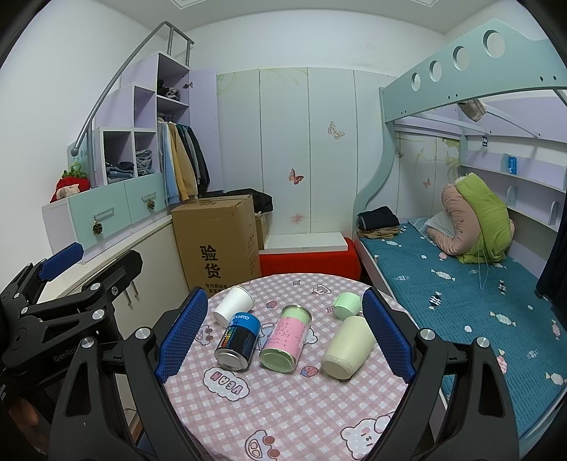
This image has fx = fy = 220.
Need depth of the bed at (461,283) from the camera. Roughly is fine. That's 0.9 meters.
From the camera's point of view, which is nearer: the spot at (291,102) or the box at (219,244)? The box at (219,244) sits closer.
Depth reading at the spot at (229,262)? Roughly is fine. It's 1.2 meters away.
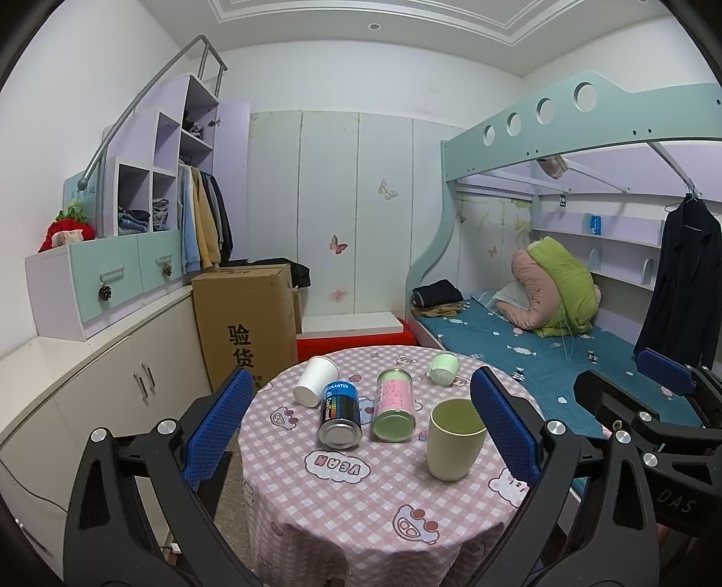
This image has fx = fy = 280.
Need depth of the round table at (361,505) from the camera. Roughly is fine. That's 0.3 meters.
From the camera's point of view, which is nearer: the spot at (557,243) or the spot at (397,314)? The spot at (557,243) sits closer.
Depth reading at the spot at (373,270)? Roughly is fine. It's 2.0 meters away.
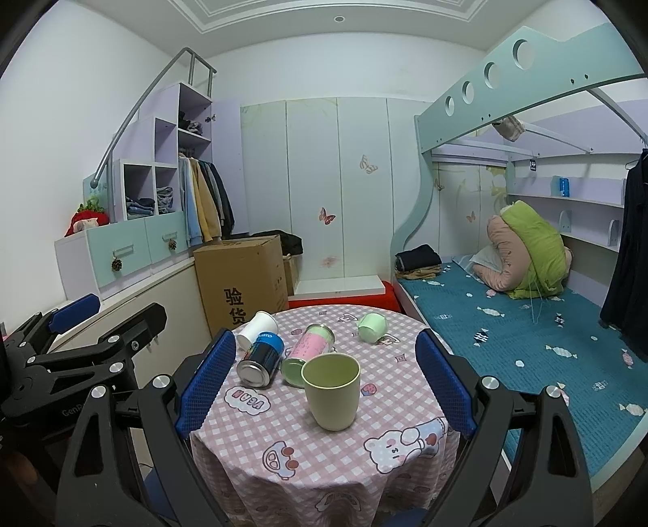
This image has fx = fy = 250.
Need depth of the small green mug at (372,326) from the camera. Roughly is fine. That's 0.5 meters.
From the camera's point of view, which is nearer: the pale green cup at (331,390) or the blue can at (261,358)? The pale green cup sits closer.
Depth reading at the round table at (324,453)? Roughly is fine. It's 0.3 meters away.
